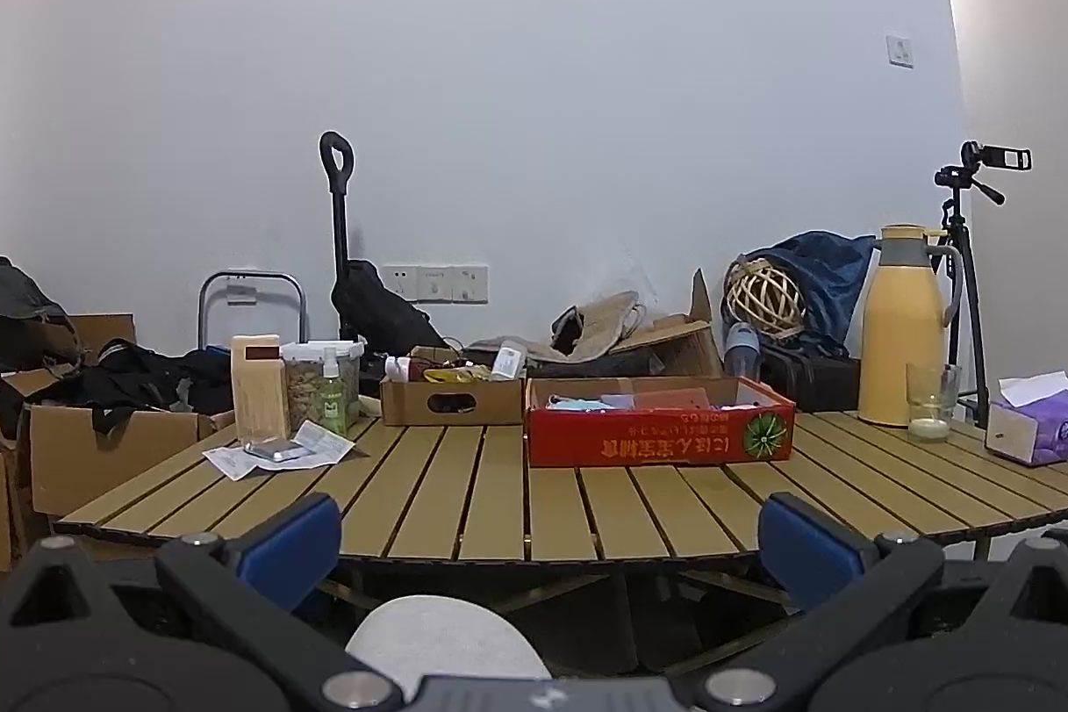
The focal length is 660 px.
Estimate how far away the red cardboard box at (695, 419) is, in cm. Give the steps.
True size ≈ 32.5 cm
Endpoints: (526, 423), (793, 418)
Size in pixels = √((793 − 526)² + (423 − 418)²) = 267 px
Depth = focal length × true size ÷ size in pixels = 660 × 32.5 ÷ 267 = 80.3 cm
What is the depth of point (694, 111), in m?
1.563
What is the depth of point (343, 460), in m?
0.780
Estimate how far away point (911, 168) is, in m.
1.596
